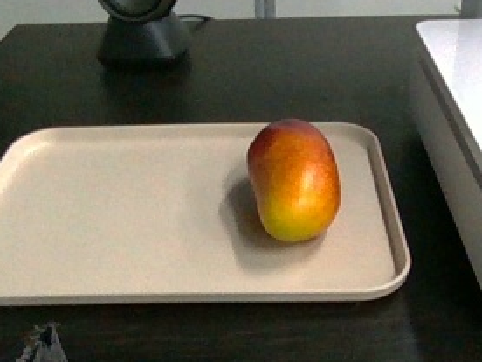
Compute the position of the mango relative to the camera in inches. Axis convention: x right, y down, z forward. (0.3, -0.3, 18.0)
